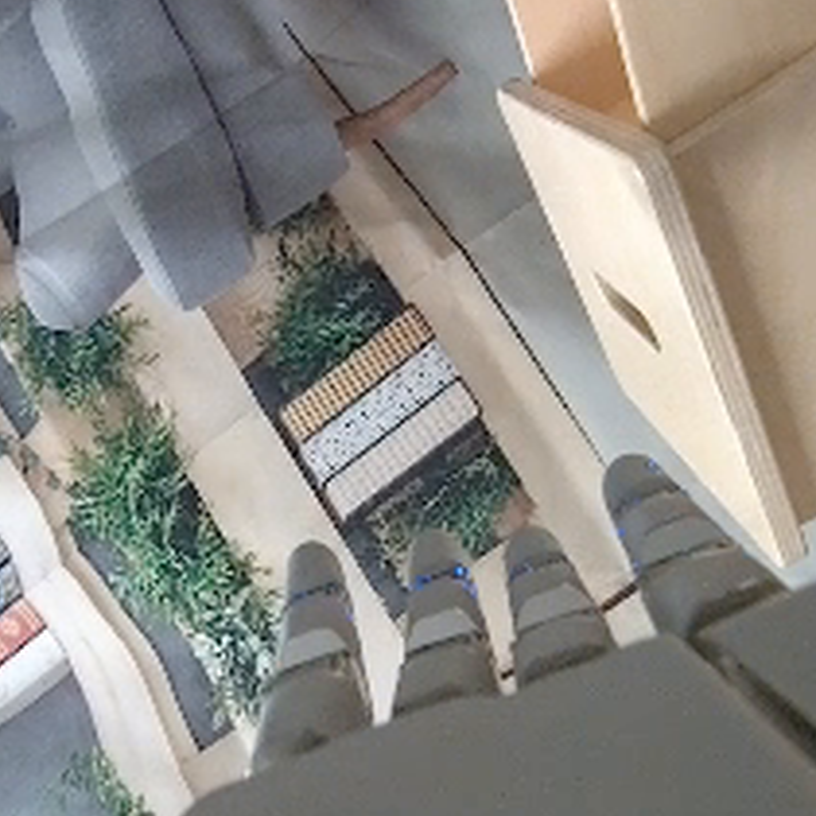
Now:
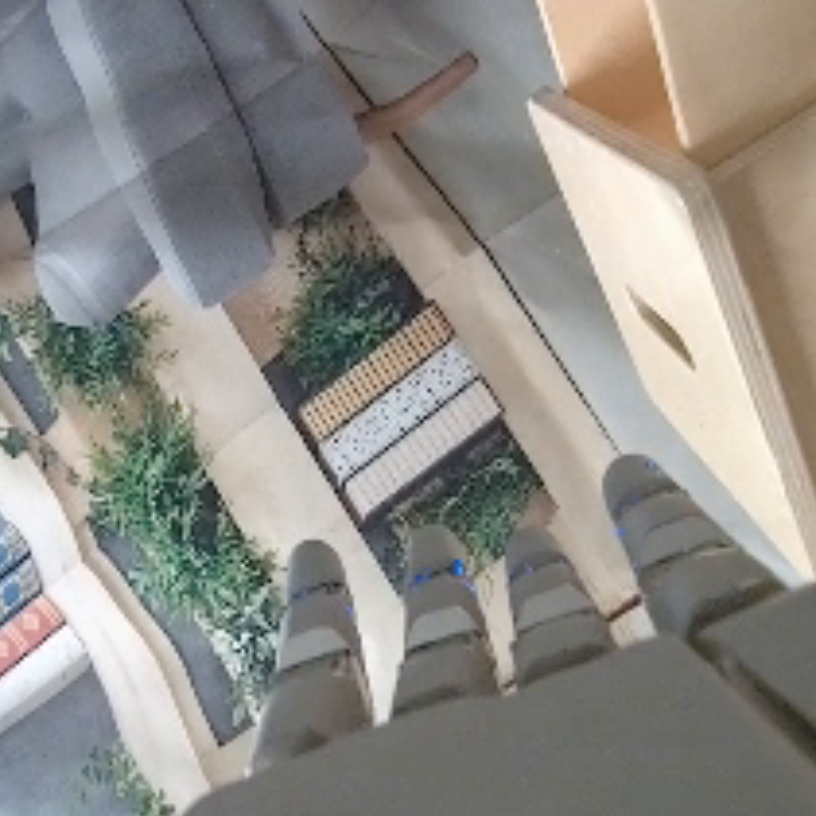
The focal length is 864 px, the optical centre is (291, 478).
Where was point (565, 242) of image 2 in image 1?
[540, 242]
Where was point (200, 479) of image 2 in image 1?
[180, 482]
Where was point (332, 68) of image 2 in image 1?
[313, 75]
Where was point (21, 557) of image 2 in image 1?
[1, 562]
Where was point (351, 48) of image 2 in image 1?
[331, 56]
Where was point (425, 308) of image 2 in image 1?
[405, 311]
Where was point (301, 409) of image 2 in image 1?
[281, 412]
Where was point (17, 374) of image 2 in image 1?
out of view
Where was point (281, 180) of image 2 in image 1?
[262, 184]
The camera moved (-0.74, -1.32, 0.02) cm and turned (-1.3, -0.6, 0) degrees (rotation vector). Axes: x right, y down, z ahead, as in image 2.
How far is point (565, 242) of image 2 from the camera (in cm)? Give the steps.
Match in image 1: (540, 242)
Lens distortion: small, but non-square pixels can throw off triangulation
Depth by eye ~ 59.9 cm
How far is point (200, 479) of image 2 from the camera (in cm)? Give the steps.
Match in image 1: (180, 482)
Lens distortion: small
Without the rotation = (180, 482) rotated by (1.3, 0.6, 0) degrees = (189, 462)
Disparity in y = 462 - 479 = -17 px
Pixels from centre = 462 - 478 = -16 px
Depth = (focal length * move down - pixels from centre * move ahead) / disparity = (864 * (-1.32) - (-16) * 0.02) / (-17) = (-1140.48 - (-0.32)) / (-17) = -1140.16 / (-17) = 67.1 cm
